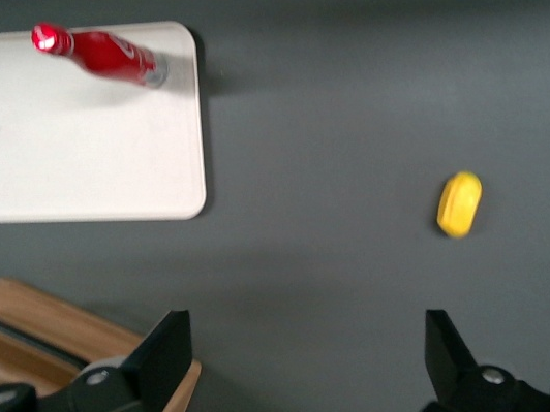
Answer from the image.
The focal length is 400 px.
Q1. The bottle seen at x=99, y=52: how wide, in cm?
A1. 4.7 cm

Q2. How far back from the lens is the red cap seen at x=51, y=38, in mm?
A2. Somewhere near 367 mm.

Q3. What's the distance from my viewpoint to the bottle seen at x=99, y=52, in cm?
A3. Around 42.4 cm.

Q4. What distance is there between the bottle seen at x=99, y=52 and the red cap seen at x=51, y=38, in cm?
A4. It comes to 5.9 cm.

